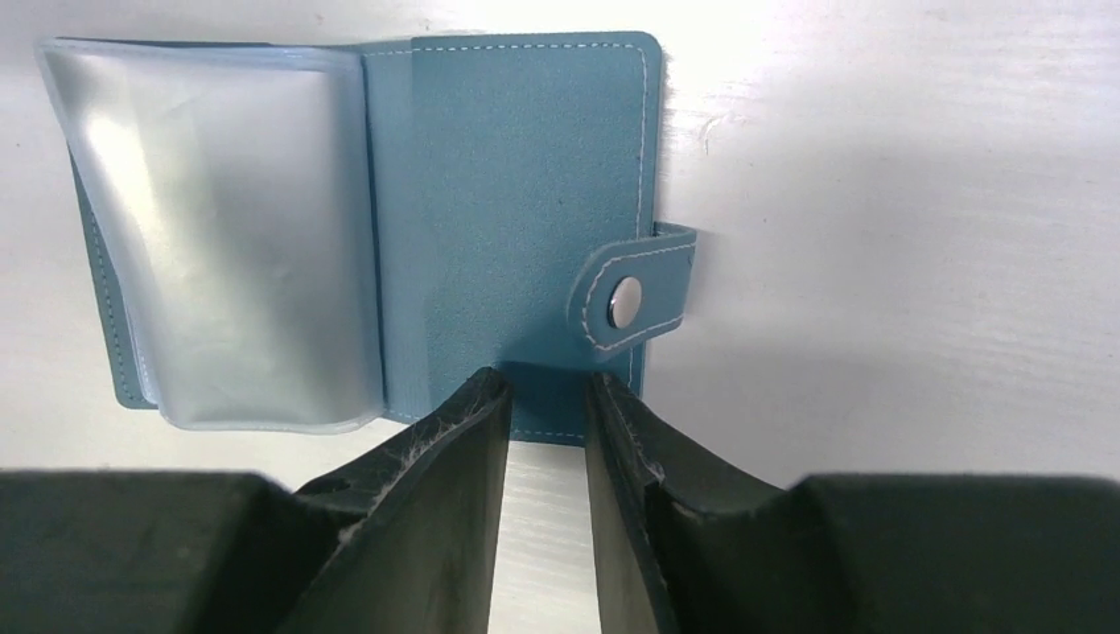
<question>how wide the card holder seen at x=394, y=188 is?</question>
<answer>roughly 4.1 inches</answer>
